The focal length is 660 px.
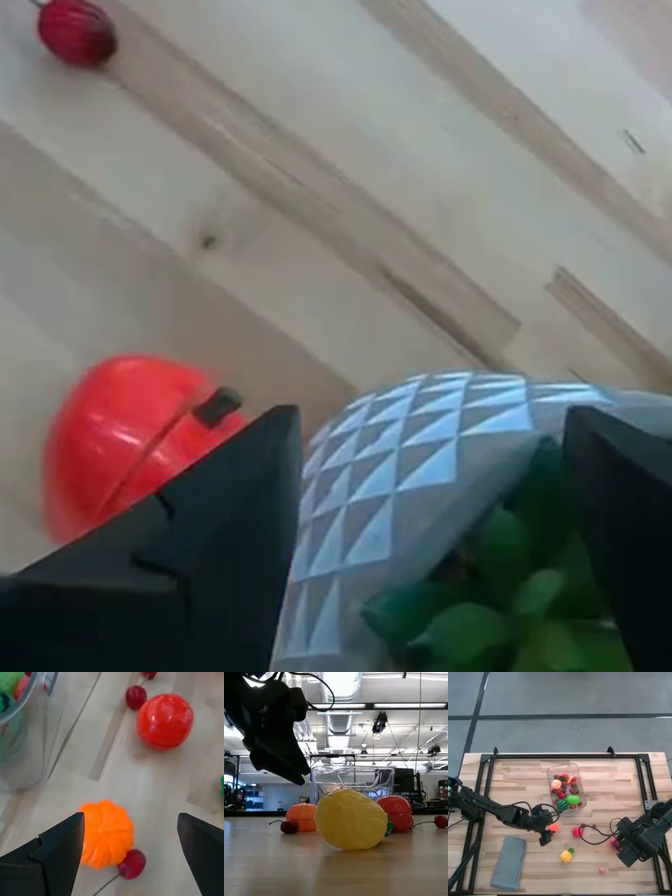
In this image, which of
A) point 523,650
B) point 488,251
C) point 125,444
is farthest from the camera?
point 488,251

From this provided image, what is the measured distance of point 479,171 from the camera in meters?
0.249

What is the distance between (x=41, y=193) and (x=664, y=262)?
236mm

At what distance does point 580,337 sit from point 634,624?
188 mm

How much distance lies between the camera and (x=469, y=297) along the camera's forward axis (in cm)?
24.7

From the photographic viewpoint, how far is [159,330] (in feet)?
0.736

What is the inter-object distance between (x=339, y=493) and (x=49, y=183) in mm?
145

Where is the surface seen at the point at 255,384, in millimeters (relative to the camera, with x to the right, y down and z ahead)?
(-27, 16, 231)

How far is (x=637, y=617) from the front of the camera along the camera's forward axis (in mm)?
82

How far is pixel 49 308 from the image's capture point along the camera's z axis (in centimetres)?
21.7

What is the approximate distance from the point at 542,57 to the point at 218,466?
23.4cm

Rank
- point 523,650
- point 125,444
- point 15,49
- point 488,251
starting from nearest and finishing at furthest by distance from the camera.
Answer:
point 523,650 → point 125,444 → point 15,49 → point 488,251

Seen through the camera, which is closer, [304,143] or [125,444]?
[125,444]

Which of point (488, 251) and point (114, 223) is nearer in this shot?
point (114, 223)

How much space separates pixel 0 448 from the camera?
0.214 metres

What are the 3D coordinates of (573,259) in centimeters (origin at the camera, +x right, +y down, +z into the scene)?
(9.4, -3.0, 25.7)

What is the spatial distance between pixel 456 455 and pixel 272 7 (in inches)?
7.09

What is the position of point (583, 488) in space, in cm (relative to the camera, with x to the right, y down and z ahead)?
(3.7, 2.3, 9.7)

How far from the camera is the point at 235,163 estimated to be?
23.0 cm

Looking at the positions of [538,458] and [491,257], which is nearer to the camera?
[538,458]

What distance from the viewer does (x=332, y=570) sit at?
124mm

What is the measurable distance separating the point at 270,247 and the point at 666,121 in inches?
6.93

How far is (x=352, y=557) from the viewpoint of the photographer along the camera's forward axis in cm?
12.2
